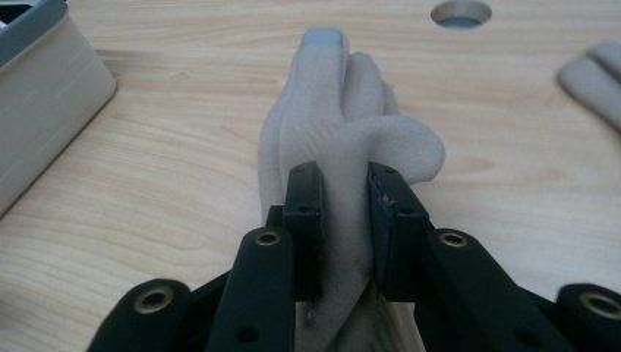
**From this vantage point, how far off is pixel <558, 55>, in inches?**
roughly 9.0 inches

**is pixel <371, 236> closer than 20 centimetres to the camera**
yep

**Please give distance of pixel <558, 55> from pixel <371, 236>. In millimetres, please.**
roughly 234 millimetres

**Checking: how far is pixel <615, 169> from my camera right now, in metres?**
roughly 0.172 metres

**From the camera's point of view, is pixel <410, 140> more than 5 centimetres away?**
yep

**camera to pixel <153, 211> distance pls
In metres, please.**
roughly 0.215 metres

